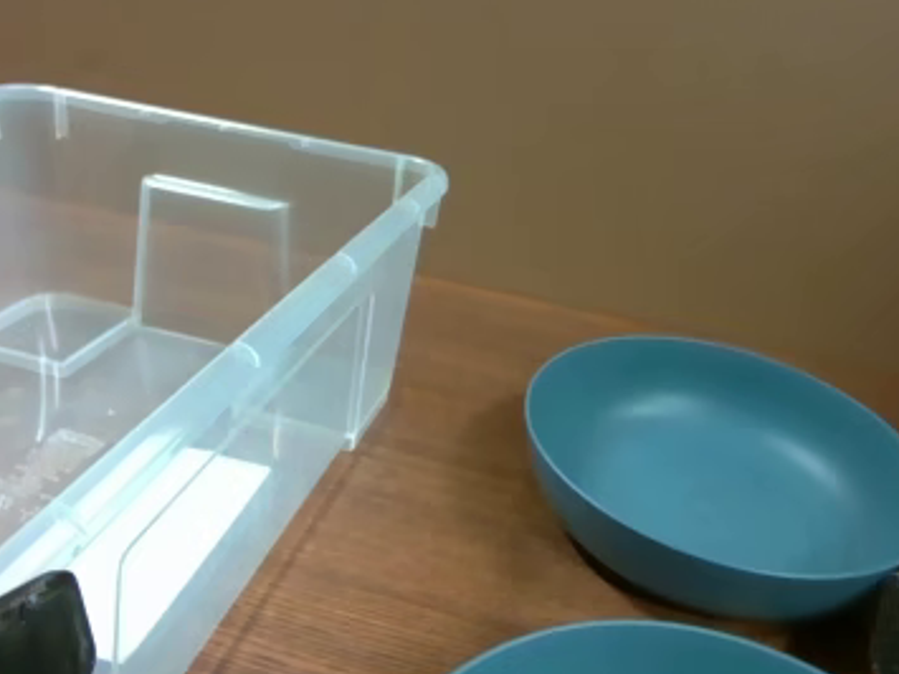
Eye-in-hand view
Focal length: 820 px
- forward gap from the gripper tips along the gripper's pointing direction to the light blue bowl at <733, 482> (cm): 30
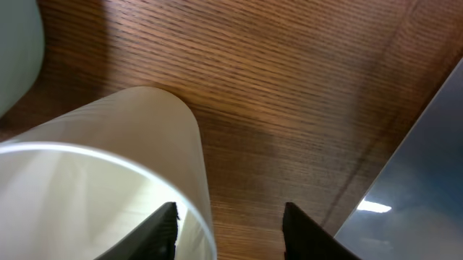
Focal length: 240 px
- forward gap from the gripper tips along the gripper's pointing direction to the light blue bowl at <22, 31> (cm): 4
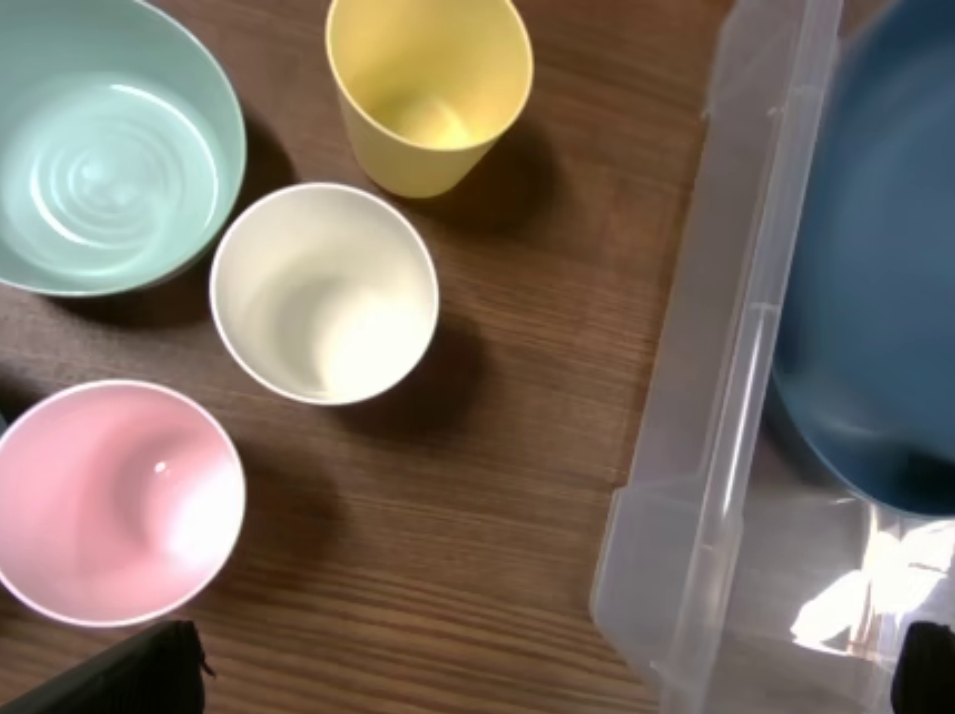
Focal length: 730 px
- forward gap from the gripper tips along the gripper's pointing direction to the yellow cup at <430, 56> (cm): 29
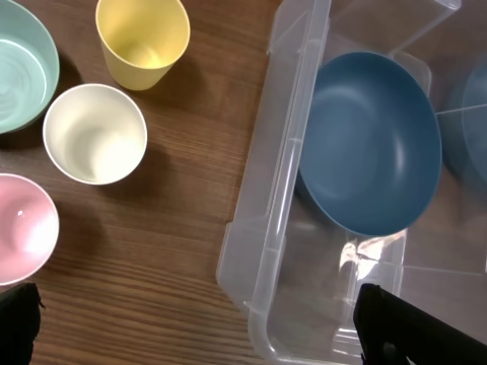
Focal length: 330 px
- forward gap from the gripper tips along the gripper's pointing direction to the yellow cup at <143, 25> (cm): 29
